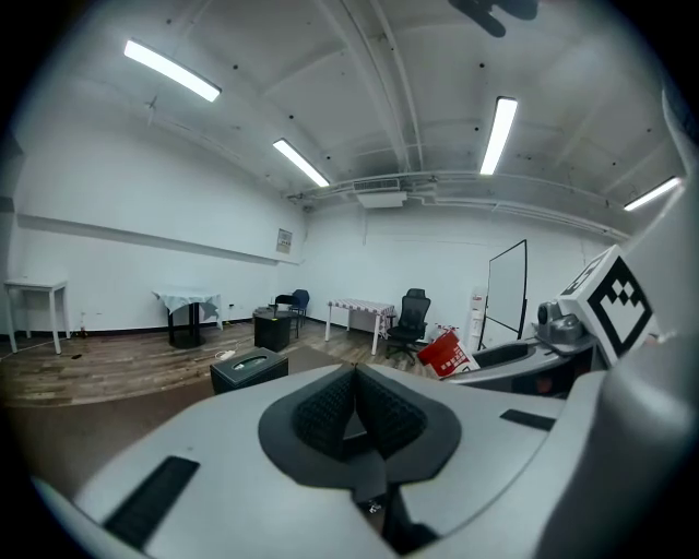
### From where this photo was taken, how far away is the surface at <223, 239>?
~2.8 m

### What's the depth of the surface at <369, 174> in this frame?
~3.5 m

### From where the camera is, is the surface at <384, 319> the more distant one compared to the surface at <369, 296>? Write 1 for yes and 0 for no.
0

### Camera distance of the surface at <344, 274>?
~4.2 m

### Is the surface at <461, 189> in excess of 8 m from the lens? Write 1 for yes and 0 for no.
0

